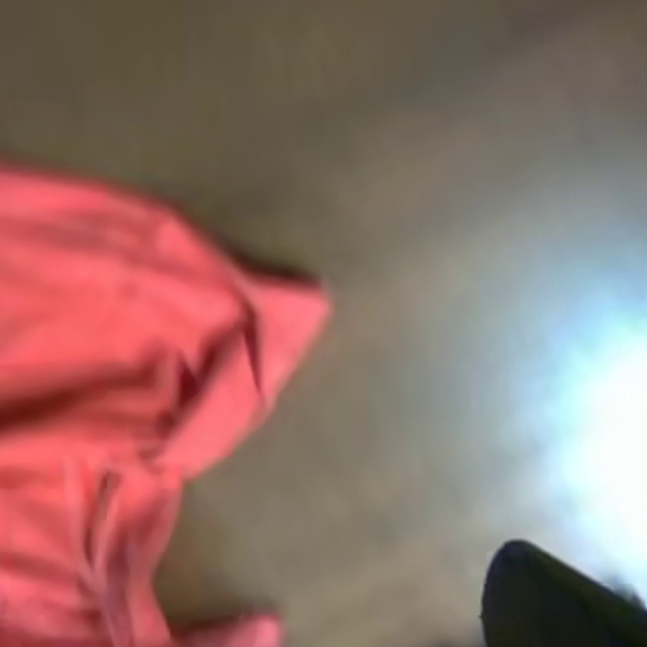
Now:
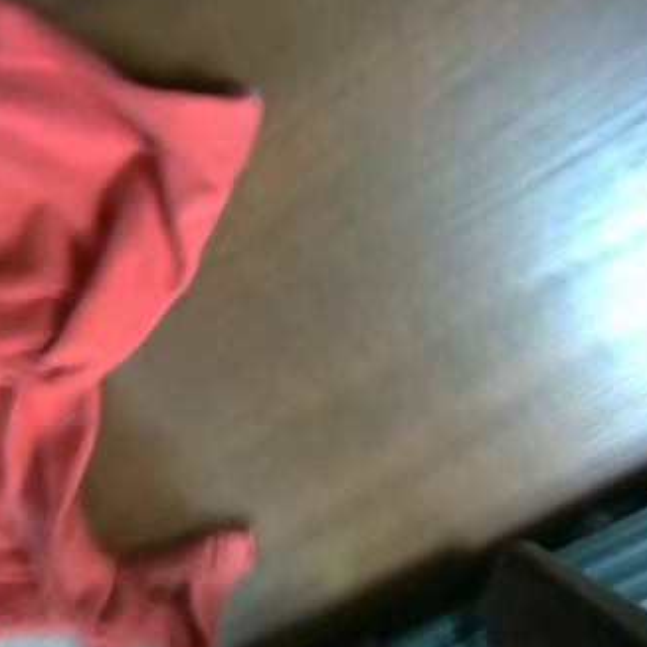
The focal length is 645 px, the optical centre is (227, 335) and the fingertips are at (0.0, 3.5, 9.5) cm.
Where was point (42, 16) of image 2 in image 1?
[193, 225]
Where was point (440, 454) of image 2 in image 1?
[439, 565]
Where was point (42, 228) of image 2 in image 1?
[162, 359]
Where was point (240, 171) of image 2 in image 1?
[311, 342]
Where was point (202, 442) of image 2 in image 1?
[253, 539]
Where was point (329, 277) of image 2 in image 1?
[369, 424]
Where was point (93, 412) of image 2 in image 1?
[172, 507]
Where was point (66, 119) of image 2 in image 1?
[195, 291]
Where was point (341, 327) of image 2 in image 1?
[373, 461]
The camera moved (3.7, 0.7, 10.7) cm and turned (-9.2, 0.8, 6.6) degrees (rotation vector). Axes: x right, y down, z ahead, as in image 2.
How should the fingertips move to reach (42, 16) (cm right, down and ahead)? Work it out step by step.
Match in image 1: (193, 225)
Lens distortion: small
Corrected for the turn = (193, 225) rotated by (9.2, -0.8, -6.6) degrees = (163, 120)
Parallax in x = 163 - 42 = 121 px
Pixels from centre = 163 - 227 = -64 px
Depth = (focal length × move right - pixels from centre × move ahead) / parallax = (645 × 3.7 - (-64) × 10.7) / 121 = (2386.5 - (-684.8)) / 121 = 3071.3 / 121 = 25.4 cm
Right of the camera = (x - centre x) × depth / focal length = (42 - 227) × 25.4 / 645 = -7.3 cm
Down from the camera = (y - centre y) × depth / focal length = (16 - 335) × 25.4 / 645 = -12.6 cm
From the fingertips = (right, down, depth) - fingertips = (-7.3, -12.6, 25.4) - (0.0, 3.5, 9.5) = (-7.3, -16.1, 15.9) cm
Between the fingers? no
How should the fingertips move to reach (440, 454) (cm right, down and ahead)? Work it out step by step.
Match in image 1: (439, 565)
Lens distortion: small, but the point shifts too little to triangulate reliably
Depth ≈ 33.3 cm
Right of the camera = (x - centre x) × depth / focal length = (440 - 227) × 33.3 / 645 = 11.0 cm
Down from the camera = (y - centre y) × depth / focal length = (454 - 335) × 33.3 / 645 = 6.1 cm
From the fingertips = (right, down, depth) - fingertips = (11.0, 6.1, 33.3) - (0.0, 3.5, 9.5) = (11.0, 2.6, 23.8) cm
Between the fingers? no
